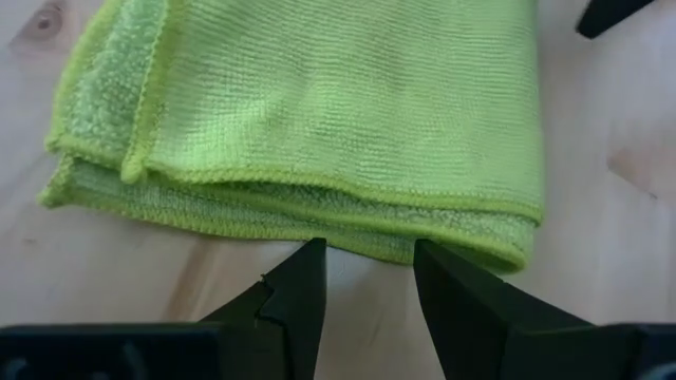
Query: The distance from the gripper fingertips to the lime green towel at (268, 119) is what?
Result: Approximately 52 millimetres.
